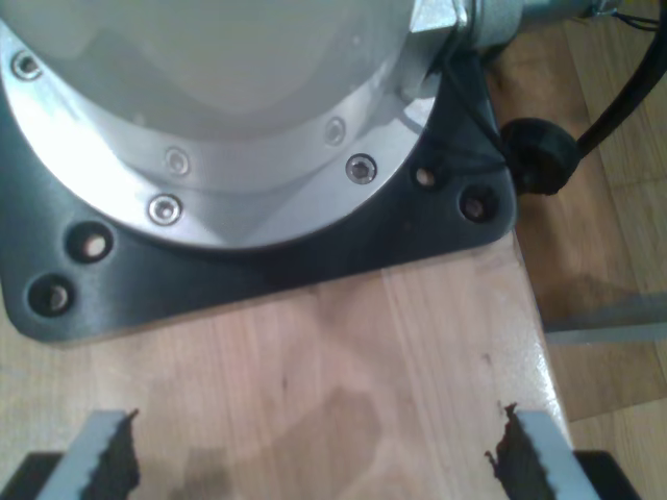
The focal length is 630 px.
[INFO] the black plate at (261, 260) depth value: 16.7 centimeters
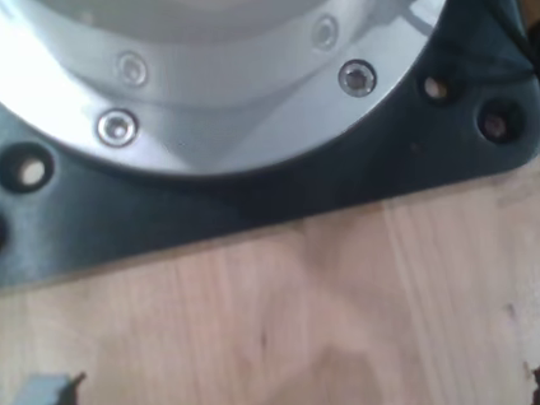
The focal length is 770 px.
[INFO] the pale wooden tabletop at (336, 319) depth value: 18.4 centimeters
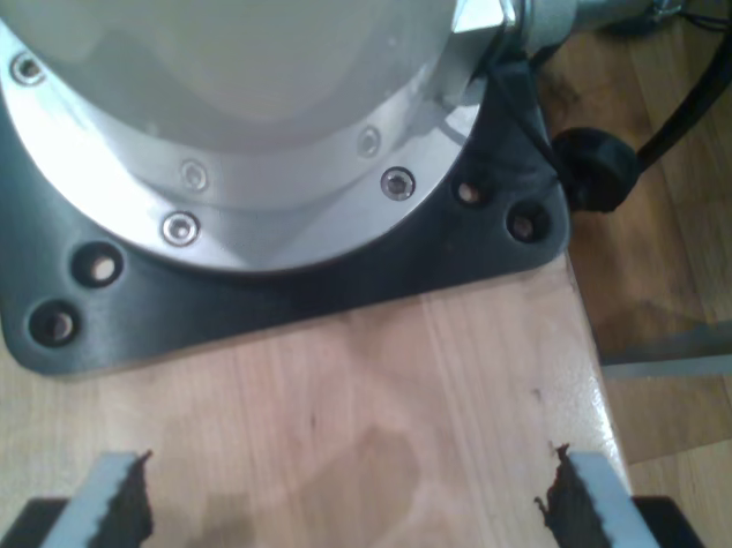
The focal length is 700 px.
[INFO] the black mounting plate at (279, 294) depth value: 16.7 centimeters
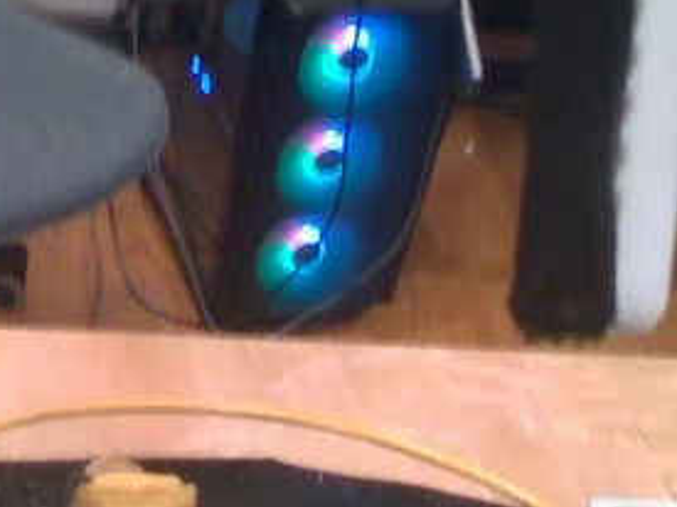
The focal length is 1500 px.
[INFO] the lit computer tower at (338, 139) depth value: 179.9 centimeters
